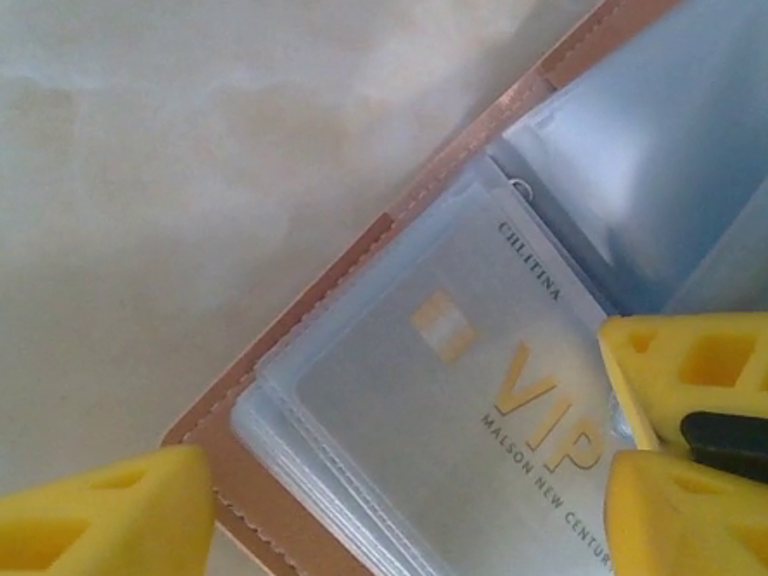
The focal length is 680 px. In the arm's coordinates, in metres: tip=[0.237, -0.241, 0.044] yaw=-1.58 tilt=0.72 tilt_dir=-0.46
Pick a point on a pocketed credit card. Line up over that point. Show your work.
Pocketed credit card: at (450, 384)
Going straight down, the gripper lands at: (371, 464)
Error right in the picture ≈ 0.014 m
Error up in the picture ≈ 0.012 m
Picture right, in the arm's axes = (cos(yaw), sin(yaw)) = (cos(-1.58), sin(-1.58)) = (-0.009, -1.000)
Picture up, in the arm's axes = (-sin(yaw), cos(yaw)) = (1.000, -0.009)
Move = error right × picture right + error up × picture up = 0.014 × (-0.009, -1.000) + 0.012 × (1.000, -0.009) = (0.012, -0.014) m
New position = tip + move = (0.237, -0.241) + (0.012, -0.014) = (0.249, -0.255) m
Distance to move = √(0.012² + (-0.014)²) = 0.018 m
Lined up before the move (within 0.02 m)? 0.018 < 0.02, so yes
